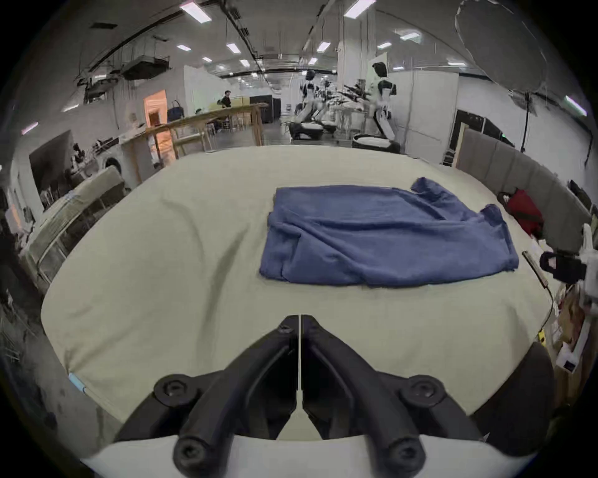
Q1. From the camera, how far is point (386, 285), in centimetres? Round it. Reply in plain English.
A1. The camera sees point (386, 285) at a depth of 22 centimeters.

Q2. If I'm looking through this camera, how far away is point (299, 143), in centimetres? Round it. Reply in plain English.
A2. The depth of point (299, 143) is 319 centimeters.

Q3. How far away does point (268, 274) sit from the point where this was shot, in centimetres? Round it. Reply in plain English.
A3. From the viewpoint of this photo, point (268, 274) is 23 centimeters away.

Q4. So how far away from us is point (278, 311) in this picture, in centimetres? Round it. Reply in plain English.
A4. Relative to the camera, point (278, 311) sits at a depth of 20 centimeters.

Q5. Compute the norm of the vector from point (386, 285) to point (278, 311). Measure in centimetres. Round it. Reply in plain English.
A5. The vector from point (386, 285) to point (278, 311) has a length of 15 centimeters.

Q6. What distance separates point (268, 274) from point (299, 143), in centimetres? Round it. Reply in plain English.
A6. The distance from point (268, 274) to point (299, 143) is 354 centimeters.

